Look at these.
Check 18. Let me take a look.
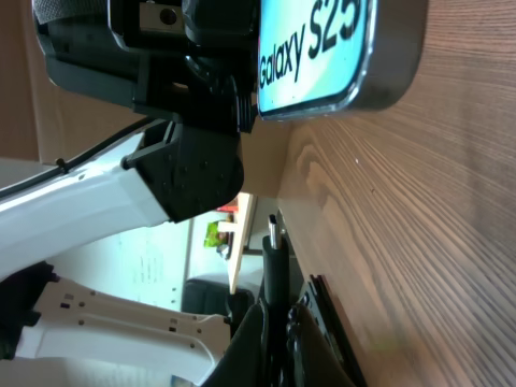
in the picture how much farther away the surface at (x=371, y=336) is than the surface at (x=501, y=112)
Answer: 0.144 m
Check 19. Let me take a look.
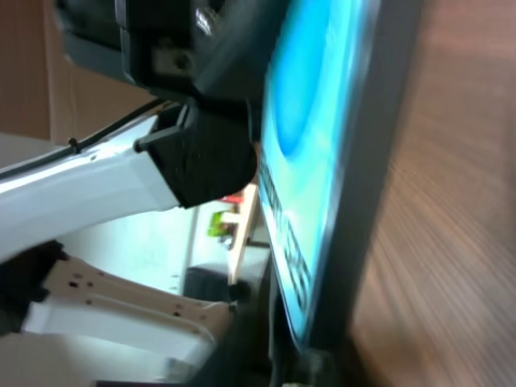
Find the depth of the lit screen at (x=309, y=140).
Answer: 0.055 m
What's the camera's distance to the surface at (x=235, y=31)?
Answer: 0.084 m
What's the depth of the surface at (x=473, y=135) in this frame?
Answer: 0.285 m
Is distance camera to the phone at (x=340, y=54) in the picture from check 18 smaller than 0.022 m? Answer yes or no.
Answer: no
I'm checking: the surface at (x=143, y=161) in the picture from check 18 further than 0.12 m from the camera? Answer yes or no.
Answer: yes
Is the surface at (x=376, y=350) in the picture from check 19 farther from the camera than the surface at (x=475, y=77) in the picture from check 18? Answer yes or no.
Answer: yes
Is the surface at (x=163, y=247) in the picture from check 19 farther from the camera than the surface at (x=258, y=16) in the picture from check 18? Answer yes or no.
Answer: yes
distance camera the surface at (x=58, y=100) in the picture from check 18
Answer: 0.869 m
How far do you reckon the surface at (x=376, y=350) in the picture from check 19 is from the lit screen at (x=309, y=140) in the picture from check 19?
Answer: 0.390 m
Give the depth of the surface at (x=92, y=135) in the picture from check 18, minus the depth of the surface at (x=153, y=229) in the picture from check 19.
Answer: -1.586 m
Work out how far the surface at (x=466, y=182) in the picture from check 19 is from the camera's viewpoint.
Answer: 0.283 m
